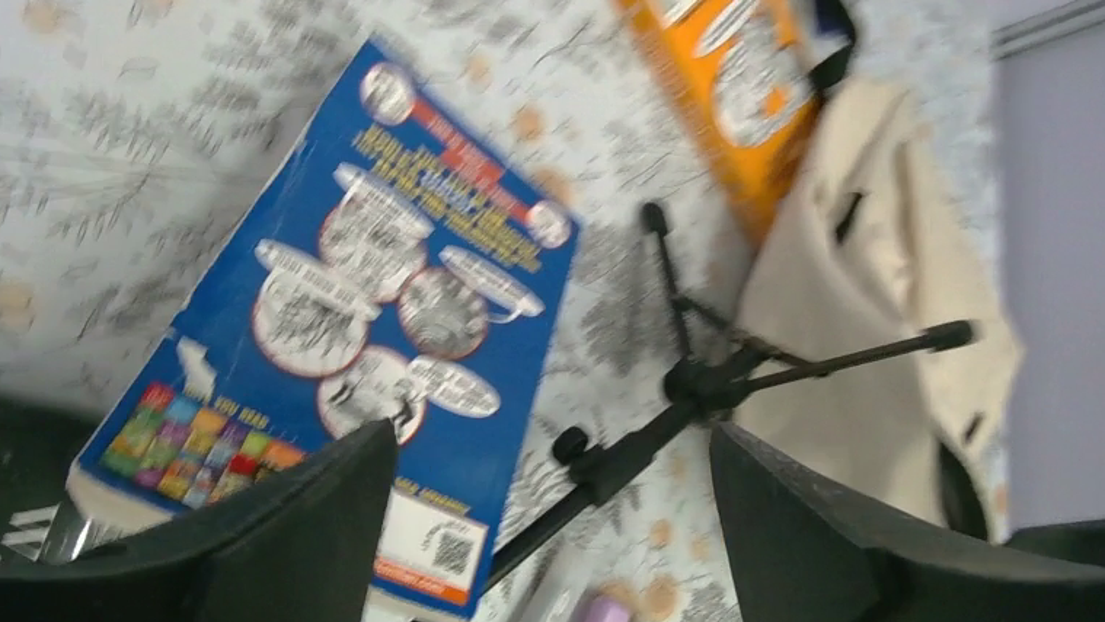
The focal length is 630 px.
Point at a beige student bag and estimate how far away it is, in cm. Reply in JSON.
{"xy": [877, 204], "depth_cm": 46.4}
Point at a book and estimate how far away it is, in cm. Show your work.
Pixel: (366, 313)
Edge pixels: (212, 264), (512, 472)
Size in the image = sqrt((512 - 212)**2 + (472 - 264)**2) = 365 px
True size ~ 12.9 cm
Depth = focal length * true size / size in the image = 630 * 12.9 / 365 = 22.3 cm
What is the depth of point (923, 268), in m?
0.504
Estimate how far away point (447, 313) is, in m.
0.254
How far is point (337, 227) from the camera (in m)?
0.235
